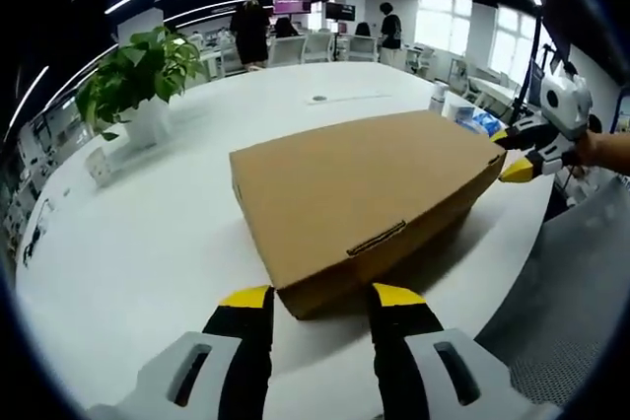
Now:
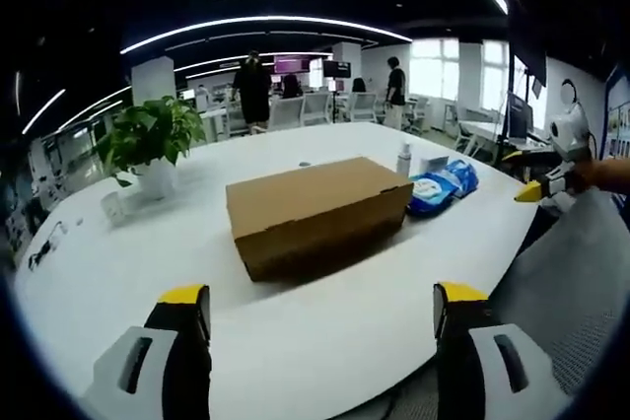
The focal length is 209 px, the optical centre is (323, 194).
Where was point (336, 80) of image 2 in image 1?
[339, 22]
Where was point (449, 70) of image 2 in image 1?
[459, 26]
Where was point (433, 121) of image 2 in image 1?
[437, 73]
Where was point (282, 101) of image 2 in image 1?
[282, 39]
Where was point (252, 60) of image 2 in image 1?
[250, 2]
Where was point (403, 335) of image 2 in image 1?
[459, 302]
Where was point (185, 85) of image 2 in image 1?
[176, 33]
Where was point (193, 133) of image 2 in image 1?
[189, 68]
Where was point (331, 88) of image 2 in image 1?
[333, 30]
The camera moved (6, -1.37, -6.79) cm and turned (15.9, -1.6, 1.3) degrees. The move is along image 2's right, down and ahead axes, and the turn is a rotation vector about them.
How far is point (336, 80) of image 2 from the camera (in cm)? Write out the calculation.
Match in image 1: (339, 22)
Lens distortion: too large to triangulate
Depth by eye ≈ 374.2 cm
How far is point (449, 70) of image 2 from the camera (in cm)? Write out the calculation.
Match in image 1: (459, 26)
Lens distortion: too large to triangulate
Depth by eye ≈ 385.2 cm
